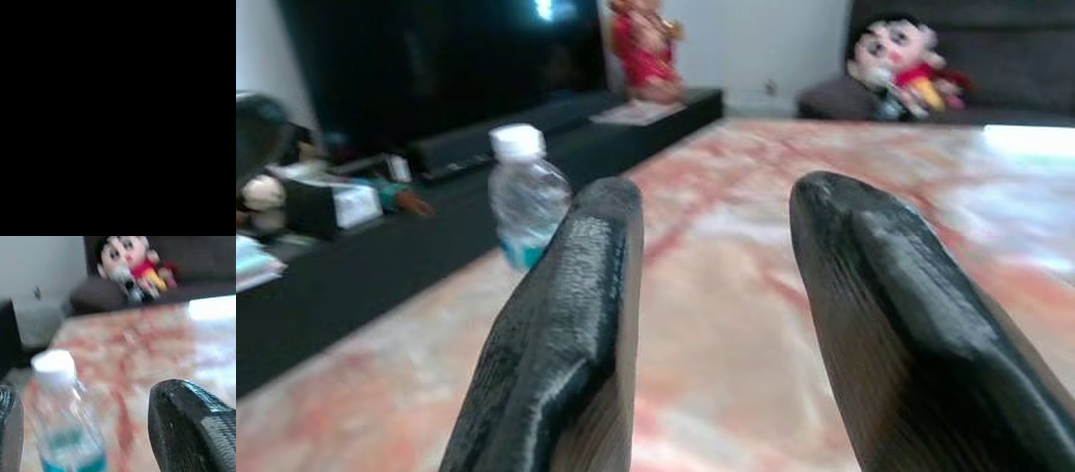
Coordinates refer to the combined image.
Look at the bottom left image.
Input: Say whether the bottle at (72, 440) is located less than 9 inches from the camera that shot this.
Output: no
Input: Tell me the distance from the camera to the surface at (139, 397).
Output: 20.8 inches
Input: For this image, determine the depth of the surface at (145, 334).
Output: 30.3 inches
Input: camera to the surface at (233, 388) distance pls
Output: 20.6 inches
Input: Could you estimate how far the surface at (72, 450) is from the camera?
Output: 12.0 inches
